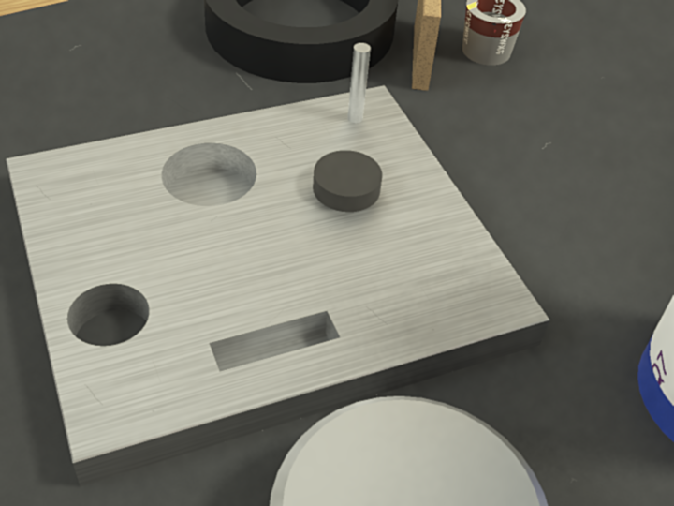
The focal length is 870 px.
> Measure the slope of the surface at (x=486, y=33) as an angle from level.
85 degrees
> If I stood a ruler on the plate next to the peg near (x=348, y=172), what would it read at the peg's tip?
0.9 cm
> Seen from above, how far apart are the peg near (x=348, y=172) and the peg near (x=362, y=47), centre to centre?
4.9 cm
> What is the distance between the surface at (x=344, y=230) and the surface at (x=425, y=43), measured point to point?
12.9 cm
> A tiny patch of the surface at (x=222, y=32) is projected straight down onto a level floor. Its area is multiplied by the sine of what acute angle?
0 degrees
